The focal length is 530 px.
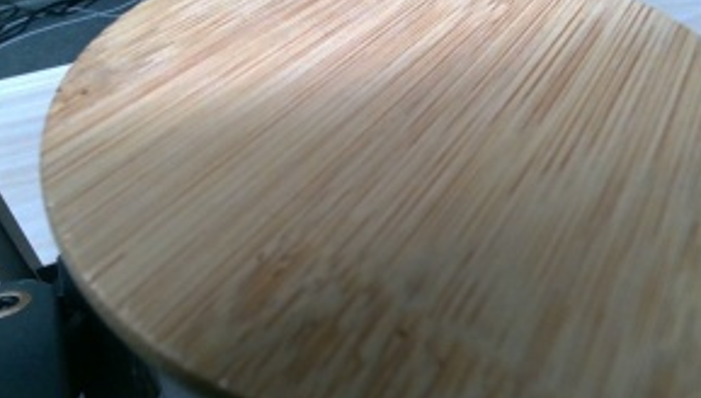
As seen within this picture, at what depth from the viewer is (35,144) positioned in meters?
0.25

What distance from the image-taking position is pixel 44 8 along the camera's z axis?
179.1 centimetres

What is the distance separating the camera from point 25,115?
26.9 cm

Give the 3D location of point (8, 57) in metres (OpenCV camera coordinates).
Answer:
(-1.066, -0.442, 1.569)

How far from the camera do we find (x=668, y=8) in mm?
334

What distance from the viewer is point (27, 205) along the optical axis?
0.22 metres

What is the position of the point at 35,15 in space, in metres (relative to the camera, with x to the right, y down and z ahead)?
(-1.108, -0.643, 1.763)

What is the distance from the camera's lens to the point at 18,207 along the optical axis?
0.724 ft

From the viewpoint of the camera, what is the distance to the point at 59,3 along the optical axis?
181.9 centimetres

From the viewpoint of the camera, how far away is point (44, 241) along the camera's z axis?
0.21 meters

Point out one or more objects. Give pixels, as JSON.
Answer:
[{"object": "bamboo-lidded jar", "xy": [425, 178]}]
